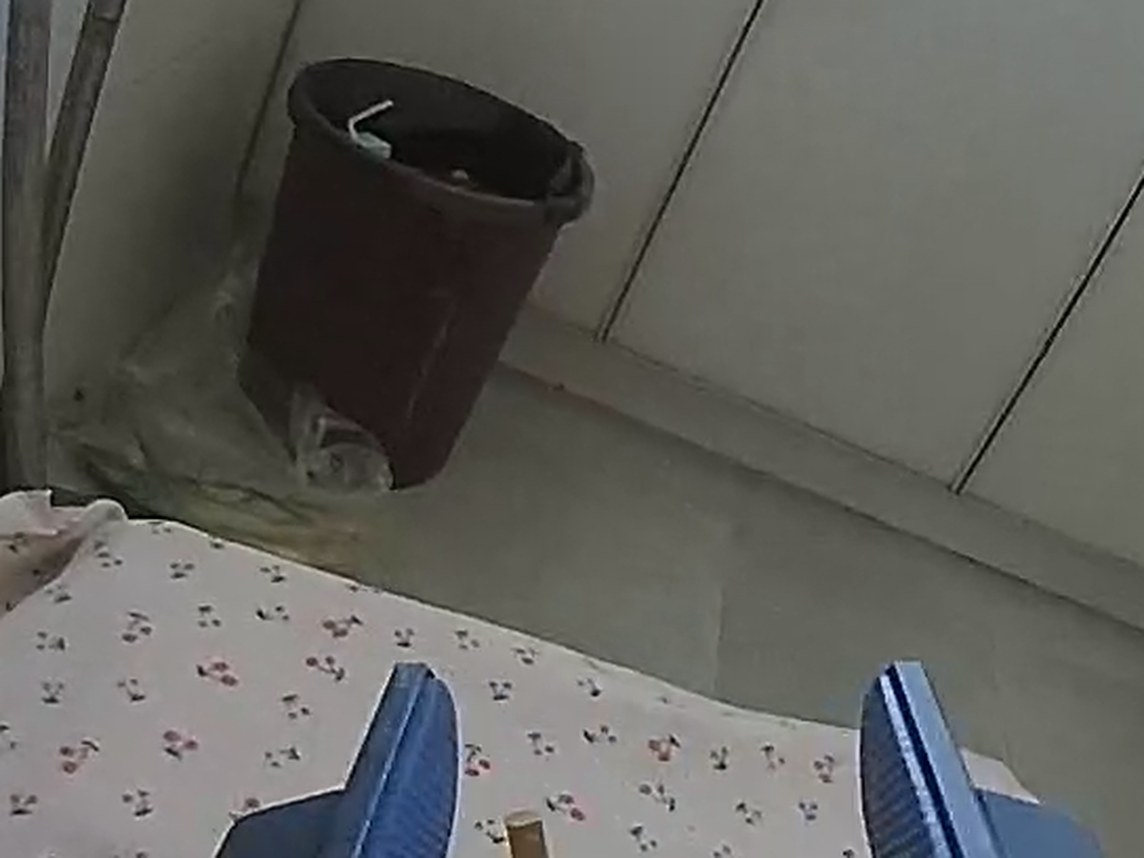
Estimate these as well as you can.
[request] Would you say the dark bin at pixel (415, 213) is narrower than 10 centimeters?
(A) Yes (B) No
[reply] (B) No
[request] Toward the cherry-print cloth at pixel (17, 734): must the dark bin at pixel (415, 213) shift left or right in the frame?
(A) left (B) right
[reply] (A) left
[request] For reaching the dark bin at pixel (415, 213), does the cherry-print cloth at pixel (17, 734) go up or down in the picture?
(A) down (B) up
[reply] (B) up
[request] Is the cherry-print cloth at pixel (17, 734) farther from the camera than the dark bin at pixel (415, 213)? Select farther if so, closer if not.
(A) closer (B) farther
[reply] (A) closer
